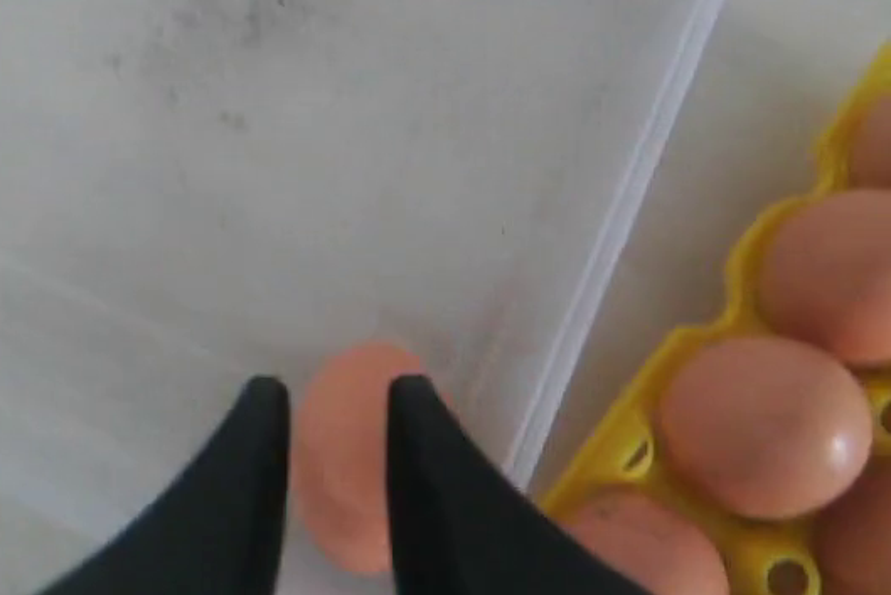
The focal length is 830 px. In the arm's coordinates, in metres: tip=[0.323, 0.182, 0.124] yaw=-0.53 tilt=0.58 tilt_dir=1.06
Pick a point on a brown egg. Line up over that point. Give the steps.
Brown egg: at (765, 420)
Spot straight below the gripper: (342, 419)
Error right in the picture: about 0.091 m
Error up in the picture: about 0.003 m
Picture right, in the arm's axes = (cos(yaw), sin(yaw)) = (cos(-0.53), sin(-0.53)) = (0.863, -0.506)
Picture up, in the arm's axes = (-sin(yaw), cos(yaw)) = (0.506, 0.863)
Move = error right * picture right + error up * picture up = 0.091 * (0.863, -0.506) + 0.003 * (0.506, 0.863) = (0.080, -0.043) m
Target = tip + move = (0.323, 0.182) + (0.080, -0.043) = (0.403, 0.139) m
Distance to move = sqrt(0.080^2 + (-0.043)^2) = 0.091 m
Already lined up (within 0.02 m)? 0.091 >= 0.02, so no
